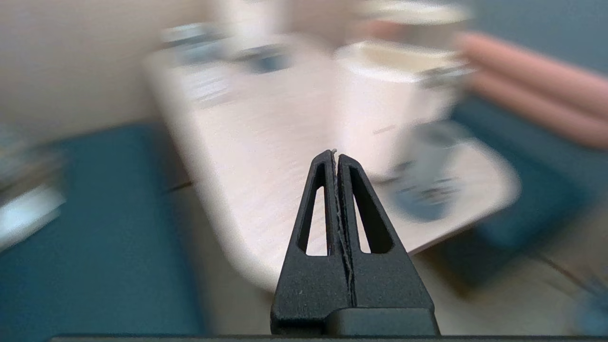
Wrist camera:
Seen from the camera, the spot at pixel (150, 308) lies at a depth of 726 millimeters.
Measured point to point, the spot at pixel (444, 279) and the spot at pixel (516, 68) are 913 millimeters apart.
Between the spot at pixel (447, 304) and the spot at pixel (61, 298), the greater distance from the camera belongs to the spot at pixel (447, 304).
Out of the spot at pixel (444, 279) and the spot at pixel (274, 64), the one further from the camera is the spot at pixel (444, 279).
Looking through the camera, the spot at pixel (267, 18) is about 1103 millimeters away.
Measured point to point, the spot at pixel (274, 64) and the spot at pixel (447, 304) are 1142 millimeters apart.
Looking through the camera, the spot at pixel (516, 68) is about 1249 millimeters away.
